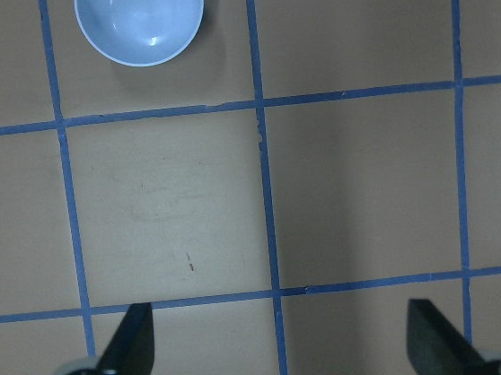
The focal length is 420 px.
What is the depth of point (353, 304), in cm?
53.1
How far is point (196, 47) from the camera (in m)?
0.495
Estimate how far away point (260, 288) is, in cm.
52.8
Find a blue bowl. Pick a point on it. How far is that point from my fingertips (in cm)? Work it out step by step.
Where the fingertips would meet: at (277, 310), depth ≈ 16.0 cm
Blue bowl: at (139, 0), depth ≈ 48.0 cm
Ahead = object depth − fingertip depth = 48.0 − 16.0 = 32.0 cm
Right of the fingertips ≈ -13.4 cm
Down from the fingertips ≈ -24.3 cm
Straight-line distance = √(ahead² + right² + down²) = √(32.0² + (-13.4)² + (-24.3)²) = 42.4 cm
